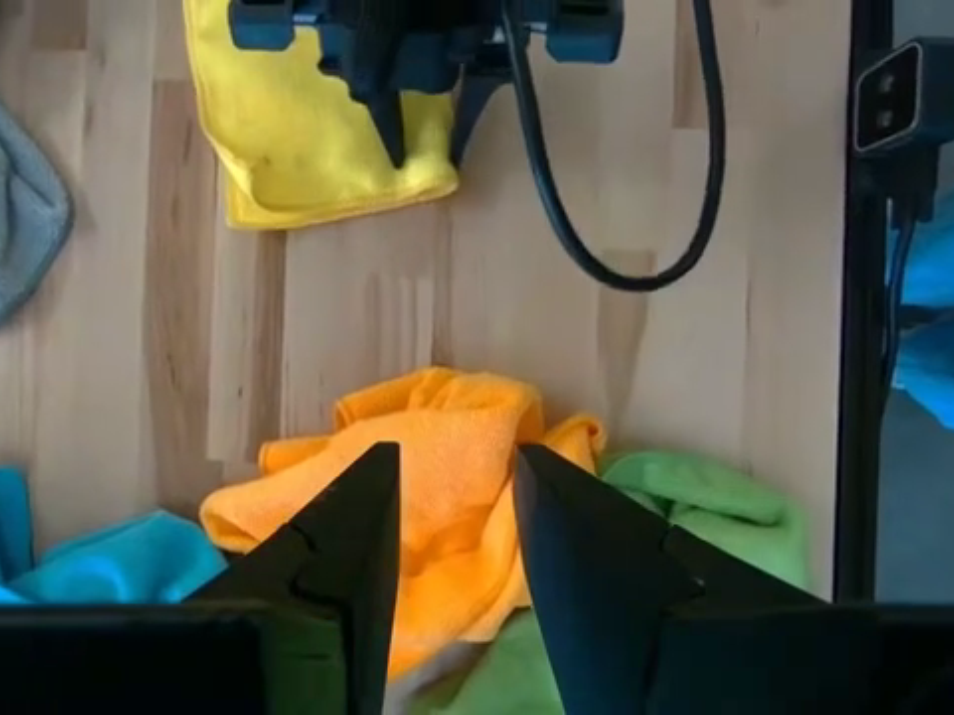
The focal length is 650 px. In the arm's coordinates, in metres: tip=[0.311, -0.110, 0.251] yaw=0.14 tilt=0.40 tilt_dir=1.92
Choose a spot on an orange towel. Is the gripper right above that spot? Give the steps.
Orange towel: pixel (458, 416)
Where the gripper would land: (468, 421)
Offset right in the image ≈ -0.005 m
Offset up in the image ≈ 0.003 m
Image right, in the arm's axes = (cos(yaw), sin(yaw)) = (cos(0.14), sin(0.14)) = (0.990, 0.140)
Image up, in the arm's axes = (-sin(yaw), cos(yaw)) = (-0.140, 0.990)
Move = offset right × image right + offset up × image up = -0.005 × (0.990, 0.140) + 0.003 × (-0.140, 0.990) = (-0.005, 0.002) m
New position = tip + move = (0.311, -0.110) + (-0.005, 0.002) = (0.306, -0.108) m
Length of the move = √((-0.005)² + 0.002²) = 0.005 m
Lined up (within 0.02 m)? 0.005 < 0.02, so yes
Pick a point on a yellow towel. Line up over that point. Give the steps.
Yellow towel: pixel (313, 175)
Where the gripper would land: (468, 421)
Offset right in the image ≈ -0.087 m
Offset up in the image ≈ 0.136 m
Image right, in the arm's axes = (cos(yaw), sin(yaw)) = (cos(0.14), sin(0.14)) = (0.990, 0.140)
Image up, in the arm's axes = (-sin(yaw), cos(yaw)) = (-0.140, 0.990)
Move = offset right × image right + offset up × image up = -0.087 × (0.990, 0.140) + 0.136 × (-0.140, 0.990) = (-0.105, 0.122) m
New position = tip + move = (0.311, -0.110) + (-0.105, 0.122) = (0.206, 0.012) m
Length of the move = √((-0.105)² + 0.122²) = 0.161 m
Lined up before moving (within 0.02 m)? 0.161 ≥ 0.02, so no
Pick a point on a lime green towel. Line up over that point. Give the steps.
Lime green towel: pixel (688, 487)
Where the gripper would land: (468, 421)
Offset right in the image ≈ 0.114 m
Offset up in the image ≈ -0.036 m
Image right, in the arm's axes = (cos(yaw), sin(yaw)) = (cos(0.14), sin(0.14)) = (0.990, 0.140)
Image up, in the arm's axes = (-sin(yaw), cos(yaw)) = (-0.140, 0.990)
Move = offset right × image right + offset up × image up = 0.114 × (0.990, 0.140) + (-0.036) × (-0.140, 0.990) = (0.118, -0.020) m
New position = tip + move = (0.311, -0.110) + (0.118, -0.020) = (0.429, -0.130) m
Length of the move = √(0.118² + (-0.020)²) = 0.120 m
Lined up before moving (within 0.02 m)? 0.120 ≥ 0.02, so no
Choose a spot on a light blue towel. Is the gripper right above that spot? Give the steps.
Light blue towel: pixel (150, 559)
Where the gripper would land: (468, 421)
Offset right in the image ≈ -0.177 m
Offset up in the image ≈ -0.079 m
Image right, in the arm's axes = (cos(yaw), sin(yaw)) = (cos(0.14), sin(0.14)) = (0.990, 0.140)
Image up, in the arm's axes = (-sin(yaw), cos(yaw)) = (-0.140, 0.990)
Move = offset right × image right + offset up × image up = -0.177 × (0.990, 0.140) + (-0.079) × (-0.140, 0.990) = (-0.164, -0.103) m
New position = tip + move = (0.311, -0.110) + (-0.164, -0.103) = (0.147, -0.213) m
Length of the move = √((-0.164)² + (-0.103)²) = 0.194 m
Lined up (within 0.02 m)? 0.194 ≥ 0.02, so no
